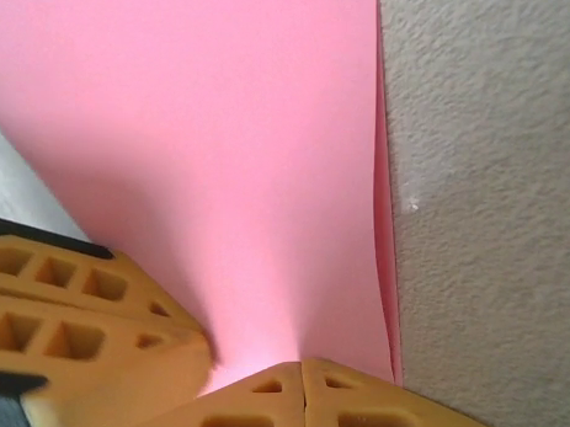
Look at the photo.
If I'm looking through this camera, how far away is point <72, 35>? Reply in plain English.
Seen from the camera, point <72, 35> lies at a depth of 0.099 meters.
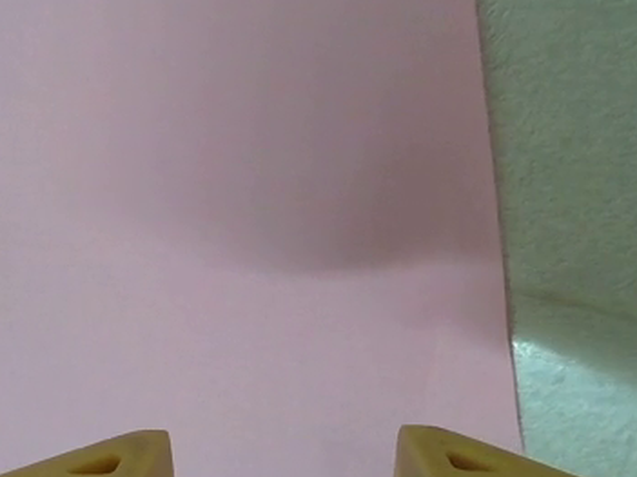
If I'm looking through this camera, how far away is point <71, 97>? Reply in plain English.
Seen from the camera, point <71, 97> lies at a depth of 0.126 meters.
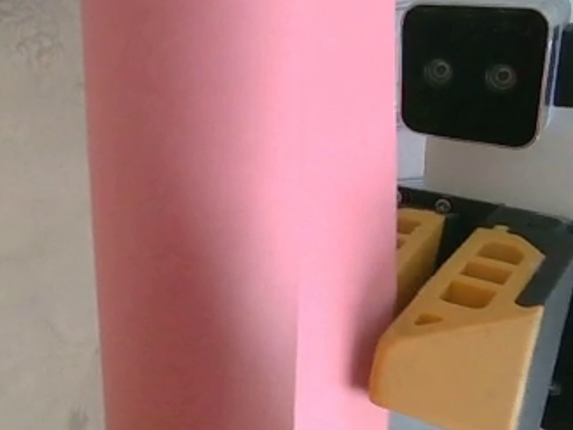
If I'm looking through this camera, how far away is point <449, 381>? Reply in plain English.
Seen from the camera, point <449, 381> lies at a depth of 0.154 meters.
